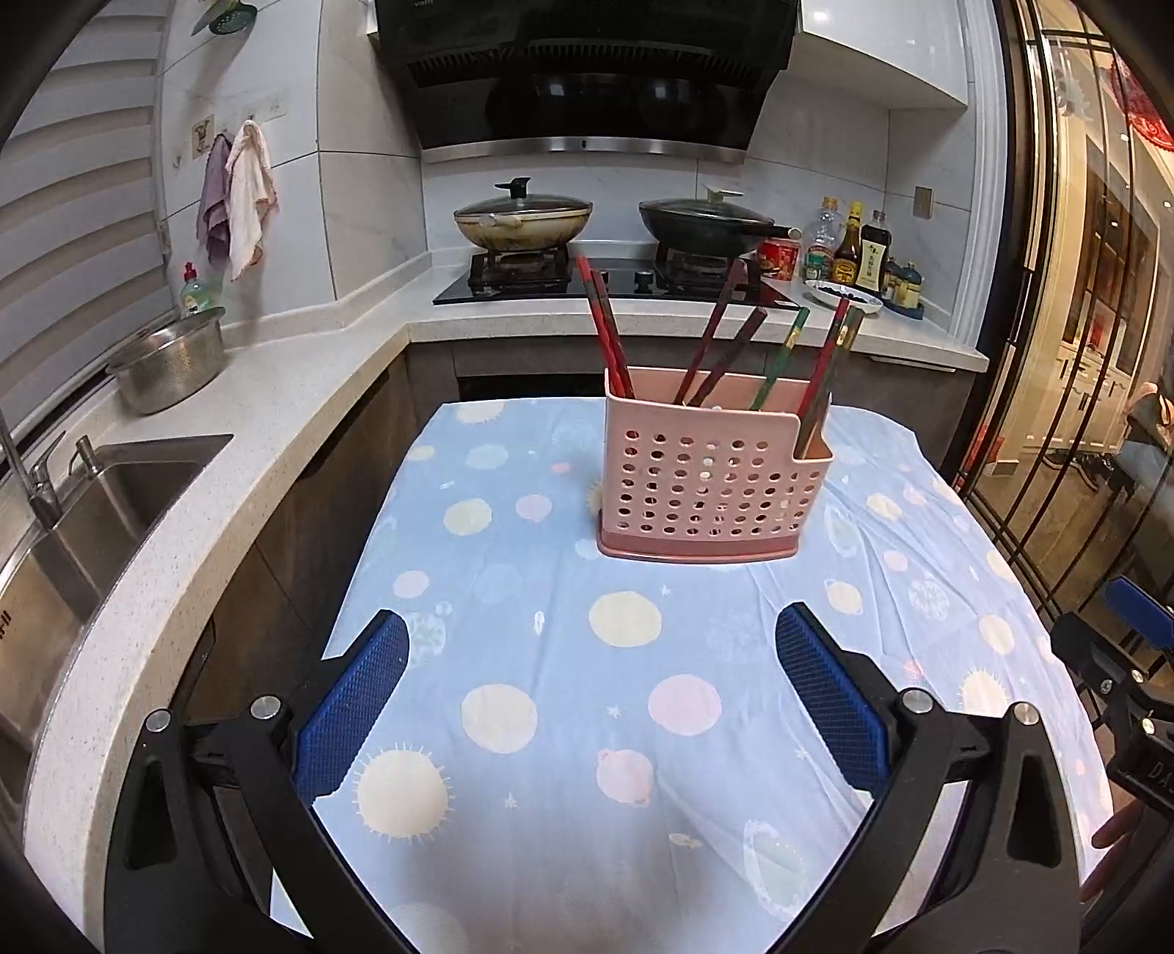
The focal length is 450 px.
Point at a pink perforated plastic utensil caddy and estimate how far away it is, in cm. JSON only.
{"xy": [698, 485], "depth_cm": 32.8}
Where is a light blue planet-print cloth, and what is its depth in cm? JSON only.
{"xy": [596, 763], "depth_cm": 23.6}
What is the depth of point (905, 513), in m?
0.420
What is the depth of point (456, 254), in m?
1.190
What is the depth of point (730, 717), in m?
0.258
